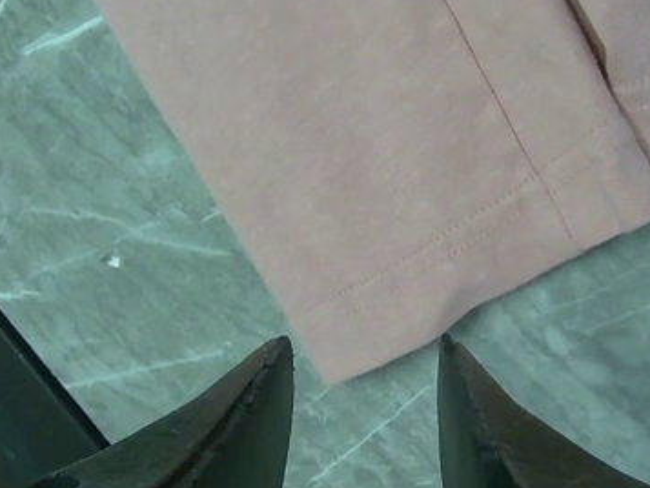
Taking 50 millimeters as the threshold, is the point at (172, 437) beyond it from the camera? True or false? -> True.
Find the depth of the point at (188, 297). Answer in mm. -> 274 millimeters.
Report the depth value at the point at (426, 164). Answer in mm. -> 213 millimeters.
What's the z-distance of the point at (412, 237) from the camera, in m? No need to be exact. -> 0.22 meters.
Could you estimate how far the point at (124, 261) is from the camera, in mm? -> 284 millimeters.
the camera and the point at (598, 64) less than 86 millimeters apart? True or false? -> False.
